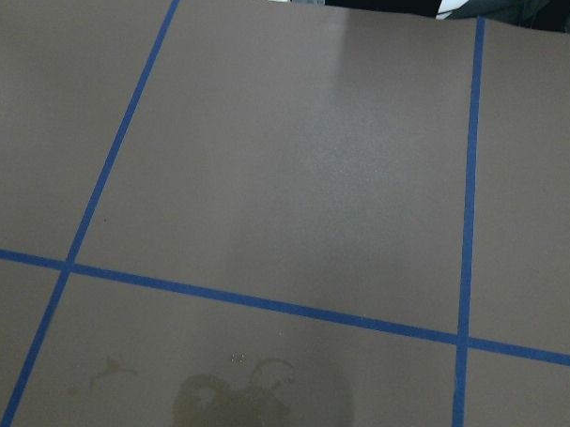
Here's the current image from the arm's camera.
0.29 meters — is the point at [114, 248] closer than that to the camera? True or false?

False.

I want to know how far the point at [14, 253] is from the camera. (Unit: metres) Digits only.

0.455

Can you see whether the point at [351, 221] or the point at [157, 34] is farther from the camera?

point at [157, 34]

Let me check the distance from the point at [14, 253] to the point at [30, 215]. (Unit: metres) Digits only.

0.044

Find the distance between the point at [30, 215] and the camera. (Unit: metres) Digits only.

0.471

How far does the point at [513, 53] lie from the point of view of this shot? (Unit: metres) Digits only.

0.524

